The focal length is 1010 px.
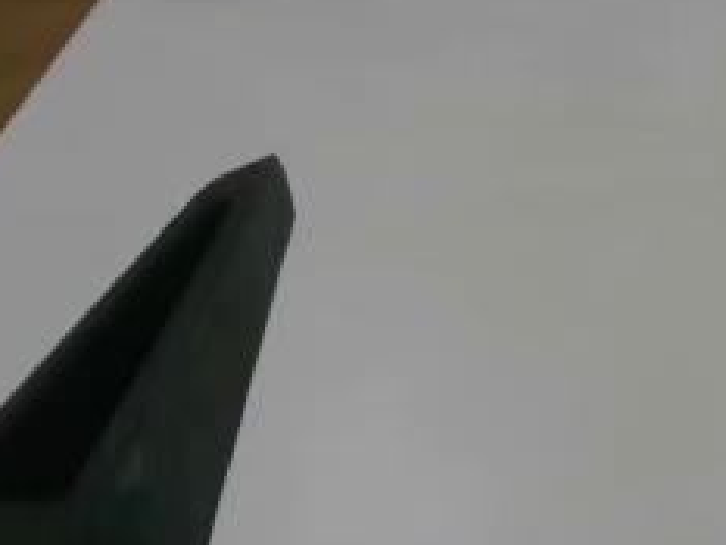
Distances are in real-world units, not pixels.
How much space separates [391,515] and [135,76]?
0.841 ft

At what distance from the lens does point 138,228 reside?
37.7cm

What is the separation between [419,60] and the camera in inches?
16.43

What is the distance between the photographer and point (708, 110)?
353 millimetres

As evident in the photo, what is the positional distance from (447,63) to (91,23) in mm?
176

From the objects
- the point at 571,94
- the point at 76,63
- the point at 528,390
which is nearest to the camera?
the point at 528,390

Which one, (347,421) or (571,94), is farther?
(571,94)

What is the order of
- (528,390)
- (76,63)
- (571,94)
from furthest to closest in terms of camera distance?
(76,63) → (571,94) → (528,390)

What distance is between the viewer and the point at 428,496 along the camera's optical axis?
0.268m

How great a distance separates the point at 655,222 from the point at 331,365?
0.368 ft

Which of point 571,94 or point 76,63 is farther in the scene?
point 76,63

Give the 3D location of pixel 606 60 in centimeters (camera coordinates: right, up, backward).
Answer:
(9.7, 8.5, -39.0)

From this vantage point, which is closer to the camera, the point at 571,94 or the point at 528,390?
the point at 528,390

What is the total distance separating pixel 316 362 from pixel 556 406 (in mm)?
75

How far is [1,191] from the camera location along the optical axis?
41.0cm

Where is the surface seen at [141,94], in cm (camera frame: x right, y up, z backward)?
(-8.7, 7.3, -43.9)

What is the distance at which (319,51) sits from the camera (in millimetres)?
436

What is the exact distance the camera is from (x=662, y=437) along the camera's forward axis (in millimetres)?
261

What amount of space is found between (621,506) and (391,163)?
0.541 ft

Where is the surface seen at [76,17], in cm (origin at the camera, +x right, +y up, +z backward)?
(-54.7, 50.8, -214.9)

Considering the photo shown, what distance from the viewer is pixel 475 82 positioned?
1.305ft

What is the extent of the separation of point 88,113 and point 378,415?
0.212 m

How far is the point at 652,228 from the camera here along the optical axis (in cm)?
31.7
